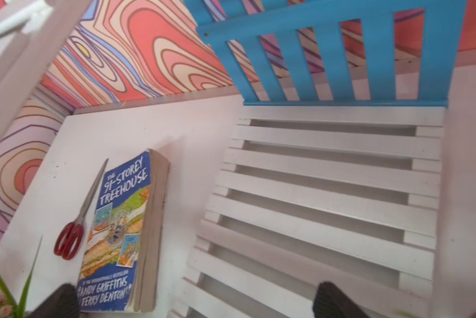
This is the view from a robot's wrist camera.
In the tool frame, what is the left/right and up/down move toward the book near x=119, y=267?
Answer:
Go 10.3 cm to the left and 19.8 cm down.
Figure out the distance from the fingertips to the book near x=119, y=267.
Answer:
It's 28.7 cm.
